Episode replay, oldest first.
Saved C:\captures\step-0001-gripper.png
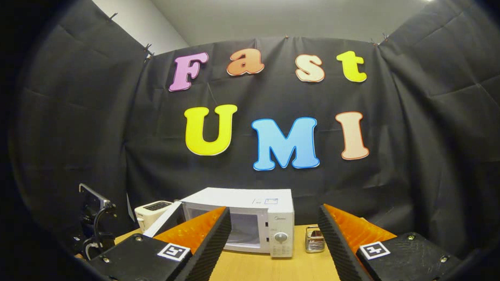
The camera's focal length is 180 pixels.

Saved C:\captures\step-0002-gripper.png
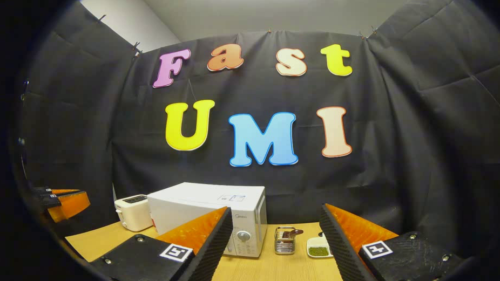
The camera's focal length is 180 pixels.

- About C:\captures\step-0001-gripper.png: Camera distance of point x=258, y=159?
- 887 mm
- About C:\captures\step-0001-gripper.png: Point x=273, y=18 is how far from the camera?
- 1679 mm
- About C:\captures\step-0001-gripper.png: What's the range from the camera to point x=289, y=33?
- 1936 mm
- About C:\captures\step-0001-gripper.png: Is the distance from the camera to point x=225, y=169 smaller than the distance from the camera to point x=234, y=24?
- yes
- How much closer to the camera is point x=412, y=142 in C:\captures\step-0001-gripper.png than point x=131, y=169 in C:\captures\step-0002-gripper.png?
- 324 mm
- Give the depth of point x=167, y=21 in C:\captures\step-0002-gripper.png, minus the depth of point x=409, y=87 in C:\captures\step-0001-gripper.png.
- 1081 mm
